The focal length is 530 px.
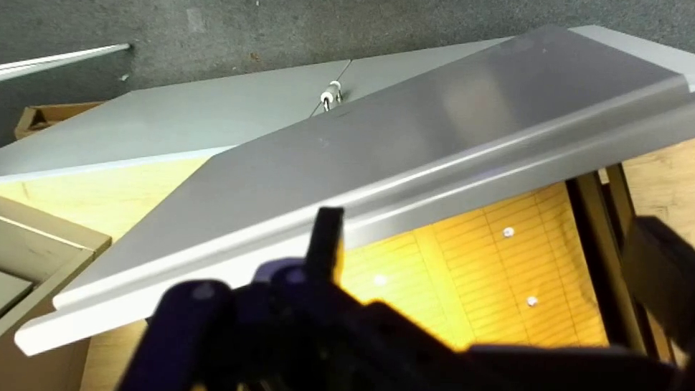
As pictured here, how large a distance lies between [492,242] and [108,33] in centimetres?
140.1

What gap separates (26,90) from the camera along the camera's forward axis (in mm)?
1620

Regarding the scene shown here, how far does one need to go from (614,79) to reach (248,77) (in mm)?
1202

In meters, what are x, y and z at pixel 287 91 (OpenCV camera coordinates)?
(-0.120, -0.210, 1.062)

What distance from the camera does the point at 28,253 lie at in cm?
62.5

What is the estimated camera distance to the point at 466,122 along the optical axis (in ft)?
1.013

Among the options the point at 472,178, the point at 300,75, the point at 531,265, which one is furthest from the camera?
the point at 300,75

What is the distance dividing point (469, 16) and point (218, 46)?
2.266 feet

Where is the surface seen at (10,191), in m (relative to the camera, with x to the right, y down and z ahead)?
(-0.415, -0.006, 0.674)

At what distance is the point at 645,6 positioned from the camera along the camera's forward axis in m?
1.297

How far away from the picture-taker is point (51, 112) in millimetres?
1599

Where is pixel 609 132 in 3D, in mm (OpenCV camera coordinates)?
(117, -28, 229)

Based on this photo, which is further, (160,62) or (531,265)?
(160,62)

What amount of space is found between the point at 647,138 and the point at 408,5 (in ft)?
4.042

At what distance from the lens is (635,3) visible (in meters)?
1.297

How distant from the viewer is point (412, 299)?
1.702 ft

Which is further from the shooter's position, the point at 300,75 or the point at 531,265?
the point at 300,75

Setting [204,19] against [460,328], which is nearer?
[460,328]

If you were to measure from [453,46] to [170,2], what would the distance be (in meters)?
0.779

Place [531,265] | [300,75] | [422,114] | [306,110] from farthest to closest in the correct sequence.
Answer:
[300,75], [306,110], [531,265], [422,114]

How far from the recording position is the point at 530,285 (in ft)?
1.626

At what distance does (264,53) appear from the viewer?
1463 millimetres

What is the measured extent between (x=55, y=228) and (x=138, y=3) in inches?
40.47
